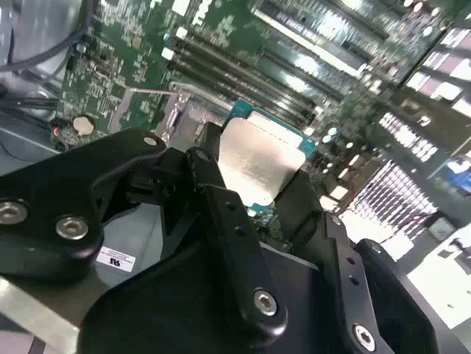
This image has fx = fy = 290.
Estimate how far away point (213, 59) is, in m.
0.294
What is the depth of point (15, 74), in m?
0.316
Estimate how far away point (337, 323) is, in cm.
7.0
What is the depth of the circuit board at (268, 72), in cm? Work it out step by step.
Real span ≈ 35.7 cm
Endpoints: (66, 72), (407, 72)
Apparent span = 407 - 66 = 341 px
Distance from the camera = focal length · real span / apparent span = 290 · 35.7 / 341 = 30.4 cm
